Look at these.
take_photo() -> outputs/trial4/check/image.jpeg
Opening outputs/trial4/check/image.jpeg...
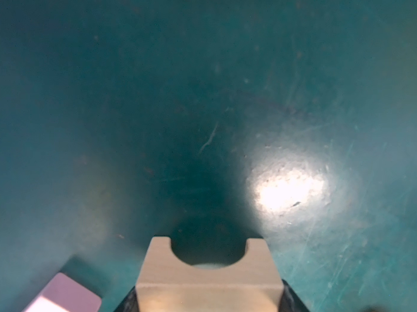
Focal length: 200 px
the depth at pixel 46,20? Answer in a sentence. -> That's 2.9 inches.
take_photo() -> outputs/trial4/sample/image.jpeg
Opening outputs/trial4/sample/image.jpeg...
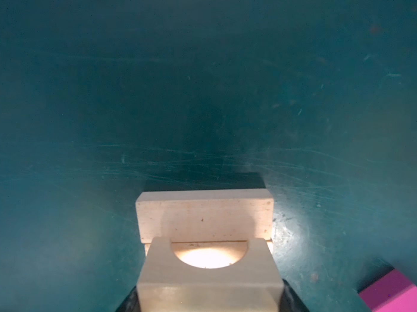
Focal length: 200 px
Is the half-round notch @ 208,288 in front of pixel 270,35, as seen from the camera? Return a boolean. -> true
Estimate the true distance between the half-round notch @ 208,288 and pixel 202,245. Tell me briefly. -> Approximately 1.3 inches.
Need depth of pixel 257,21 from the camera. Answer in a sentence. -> The camera is 4.0 inches from pixel 257,21.
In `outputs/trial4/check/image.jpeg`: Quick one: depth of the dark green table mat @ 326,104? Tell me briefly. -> Somewhere near 3.3 inches.
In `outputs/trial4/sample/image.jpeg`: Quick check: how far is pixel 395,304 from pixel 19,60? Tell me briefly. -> About 9.9 inches.
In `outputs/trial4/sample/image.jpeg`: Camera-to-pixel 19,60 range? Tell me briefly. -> About 4.1 inches.
